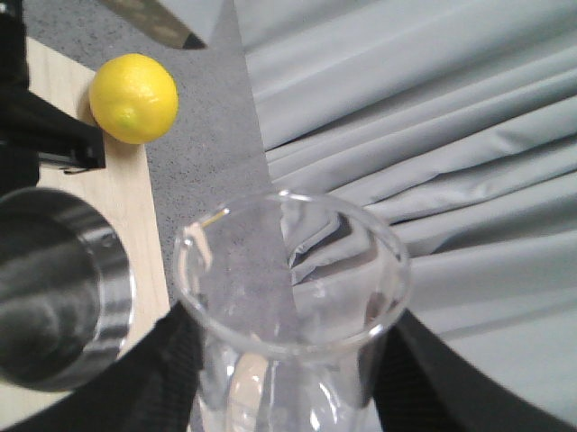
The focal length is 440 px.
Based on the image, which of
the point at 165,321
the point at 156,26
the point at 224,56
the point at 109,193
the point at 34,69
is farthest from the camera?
the point at 224,56

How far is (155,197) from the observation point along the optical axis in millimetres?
431

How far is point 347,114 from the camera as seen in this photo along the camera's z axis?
0.719 metres

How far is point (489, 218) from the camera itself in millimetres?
580

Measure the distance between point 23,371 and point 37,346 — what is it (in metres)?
0.012

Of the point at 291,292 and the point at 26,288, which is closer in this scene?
the point at 26,288

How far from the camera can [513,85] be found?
599 mm

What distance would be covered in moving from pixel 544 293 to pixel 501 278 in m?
0.059

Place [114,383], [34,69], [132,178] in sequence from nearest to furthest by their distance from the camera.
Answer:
[114,383], [34,69], [132,178]

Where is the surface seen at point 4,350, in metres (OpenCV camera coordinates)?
(-0.064, 0.032, 0.099)

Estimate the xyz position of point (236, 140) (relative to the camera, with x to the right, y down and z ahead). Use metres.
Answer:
(-0.081, -0.096, 0.648)

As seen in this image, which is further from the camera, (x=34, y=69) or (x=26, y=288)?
(x=34, y=69)

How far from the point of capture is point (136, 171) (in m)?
0.387

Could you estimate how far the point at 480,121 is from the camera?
2.000ft

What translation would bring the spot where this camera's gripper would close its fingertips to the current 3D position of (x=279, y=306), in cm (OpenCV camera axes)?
(-0.4, -0.2, 1.4)

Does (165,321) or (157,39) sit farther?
(157,39)

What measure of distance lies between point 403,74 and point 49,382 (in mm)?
662

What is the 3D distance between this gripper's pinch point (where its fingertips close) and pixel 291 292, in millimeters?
18

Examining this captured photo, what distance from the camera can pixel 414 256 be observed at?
0.631m

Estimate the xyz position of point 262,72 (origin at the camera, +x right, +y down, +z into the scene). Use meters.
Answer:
(-0.051, -0.236, 0.780)

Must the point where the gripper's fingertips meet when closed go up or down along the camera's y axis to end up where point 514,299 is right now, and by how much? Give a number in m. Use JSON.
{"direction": "down", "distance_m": 0.094}

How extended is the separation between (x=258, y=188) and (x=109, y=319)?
554 millimetres

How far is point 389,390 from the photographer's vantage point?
9.9 centimetres

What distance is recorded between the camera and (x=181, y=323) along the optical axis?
0.096 m

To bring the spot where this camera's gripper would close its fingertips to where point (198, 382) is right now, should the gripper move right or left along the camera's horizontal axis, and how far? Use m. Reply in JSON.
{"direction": "left", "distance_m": 0.023}

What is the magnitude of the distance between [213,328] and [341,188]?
0.620 metres

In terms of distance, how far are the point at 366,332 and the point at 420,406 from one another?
0.055 feet
